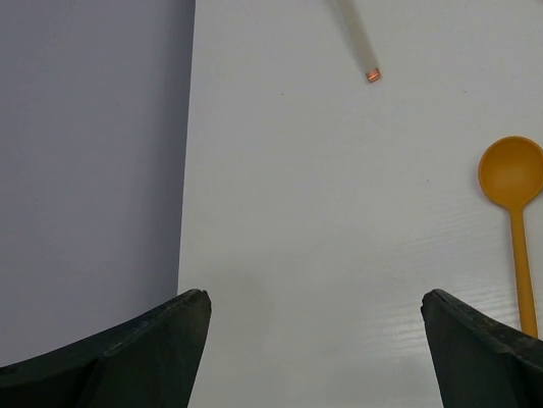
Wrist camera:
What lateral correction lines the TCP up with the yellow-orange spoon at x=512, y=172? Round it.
5 inches right.
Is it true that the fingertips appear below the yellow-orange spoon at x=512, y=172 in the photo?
Yes.
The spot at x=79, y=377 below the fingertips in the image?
Yes.
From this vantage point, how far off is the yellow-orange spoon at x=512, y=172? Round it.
10 inches.
